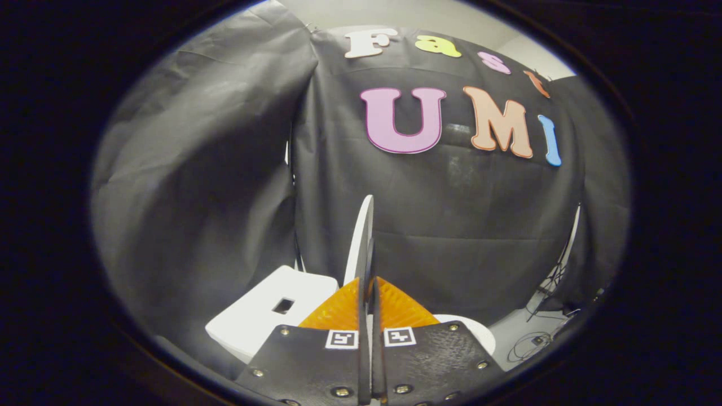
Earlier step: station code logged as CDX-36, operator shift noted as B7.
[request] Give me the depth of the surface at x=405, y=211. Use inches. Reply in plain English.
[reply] The camera is separated from the surface at x=405, y=211 by 26.2 in.
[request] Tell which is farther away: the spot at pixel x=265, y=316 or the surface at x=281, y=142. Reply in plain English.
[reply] Comparing how far the spot at pixel x=265, y=316 and the surface at x=281, y=142 are from the camera, the farther is the surface at x=281, y=142.
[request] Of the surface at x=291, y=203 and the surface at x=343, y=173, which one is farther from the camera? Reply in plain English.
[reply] Depth comparison of the surface at x=343, y=173 and the surface at x=291, y=203: the farther is the surface at x=343, y=173.
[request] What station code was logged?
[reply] CDX-36
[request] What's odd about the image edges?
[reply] Dark, from a fisheye view
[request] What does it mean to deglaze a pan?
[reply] Loosening browned bits with liquid
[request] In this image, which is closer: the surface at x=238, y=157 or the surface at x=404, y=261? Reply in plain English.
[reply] Between the surface at x=238, y=157 and the surface at x=404, y=261, the one that comes first in depth is the surface at x=238, y=157.
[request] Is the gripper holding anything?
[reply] It's hard to tell, but its fingers are close together next to a thin, upright white piece.
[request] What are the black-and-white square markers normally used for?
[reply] They let a camera identify and track the position of the parts they're attached to.
